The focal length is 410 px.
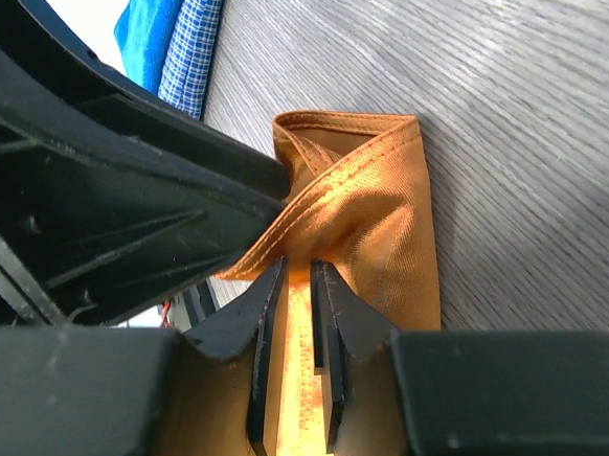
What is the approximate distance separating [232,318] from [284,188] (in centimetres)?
8.1

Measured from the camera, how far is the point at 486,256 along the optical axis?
0.382 feet

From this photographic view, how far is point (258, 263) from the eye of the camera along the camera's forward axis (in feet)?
0.453

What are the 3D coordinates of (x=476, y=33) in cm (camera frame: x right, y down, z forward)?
(4.9, -5.5, 11.4)

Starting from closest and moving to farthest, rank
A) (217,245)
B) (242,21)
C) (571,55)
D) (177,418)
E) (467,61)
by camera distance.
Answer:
(177,418) < (571,55) < (467,61) < (217,245) < (242,21)

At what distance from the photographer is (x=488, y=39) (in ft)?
0.365

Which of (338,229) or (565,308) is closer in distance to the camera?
(565,308)

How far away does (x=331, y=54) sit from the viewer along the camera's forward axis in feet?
0.572

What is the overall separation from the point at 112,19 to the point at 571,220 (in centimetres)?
59.4

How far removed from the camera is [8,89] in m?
0.089

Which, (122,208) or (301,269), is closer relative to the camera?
(122,208)

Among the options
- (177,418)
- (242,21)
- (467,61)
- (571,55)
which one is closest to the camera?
(177,418)

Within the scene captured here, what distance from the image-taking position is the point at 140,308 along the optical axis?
13.3cm

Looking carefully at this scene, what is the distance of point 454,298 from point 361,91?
8.5 centimetres

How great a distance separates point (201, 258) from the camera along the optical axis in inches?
5.49

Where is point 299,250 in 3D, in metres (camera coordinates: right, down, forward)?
(-0.002, 0.007, 0.135)

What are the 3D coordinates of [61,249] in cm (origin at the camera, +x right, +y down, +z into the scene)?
(-7.2, 0.6, 12.1)

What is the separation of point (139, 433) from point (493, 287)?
0.107m

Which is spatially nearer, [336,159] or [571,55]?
[571,55]

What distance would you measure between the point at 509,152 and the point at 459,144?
0.016 meters

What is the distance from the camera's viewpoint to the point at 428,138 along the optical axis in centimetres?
13.2

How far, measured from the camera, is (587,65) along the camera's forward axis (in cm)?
9.1
